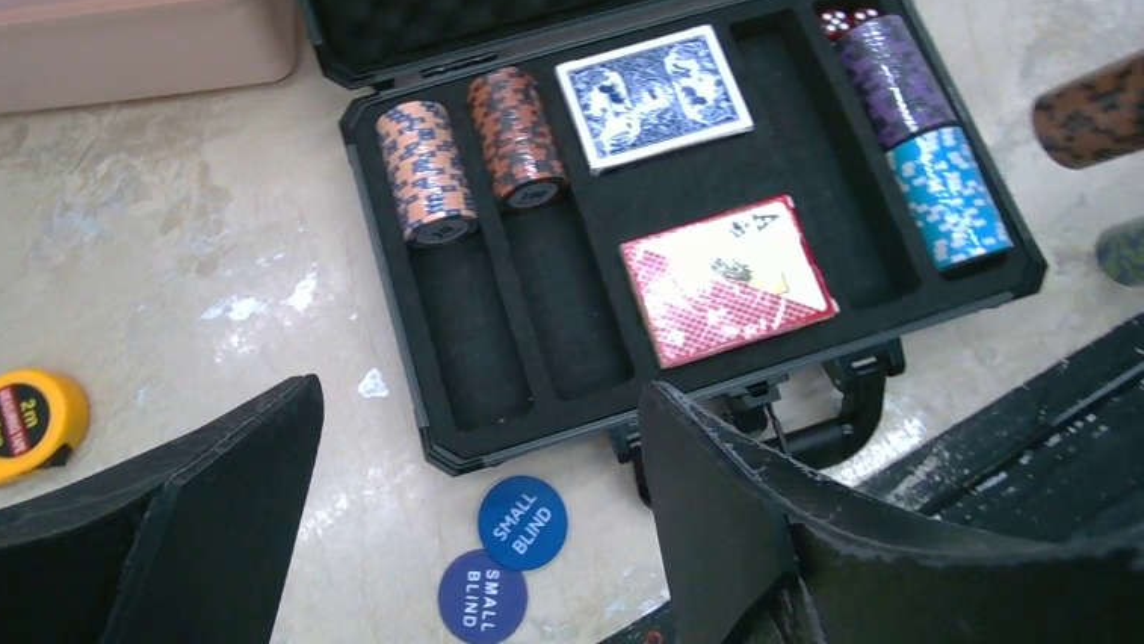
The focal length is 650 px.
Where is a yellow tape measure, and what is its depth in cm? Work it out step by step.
Position in the image: (24, 410)
Edge pixels: (9, 372), (39, 467)
Size in pixels = √((39 − 9)² + (467 − 372)²) = 100 px
True size ≈ 5.6 cm
Distance from the camera = focal length × true size ÷ size in pixels = 650 × 5.6 ÷ 100 = 36.4 cm
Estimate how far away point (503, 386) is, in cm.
34.1
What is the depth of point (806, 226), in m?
0.335
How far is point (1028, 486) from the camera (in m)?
0.355
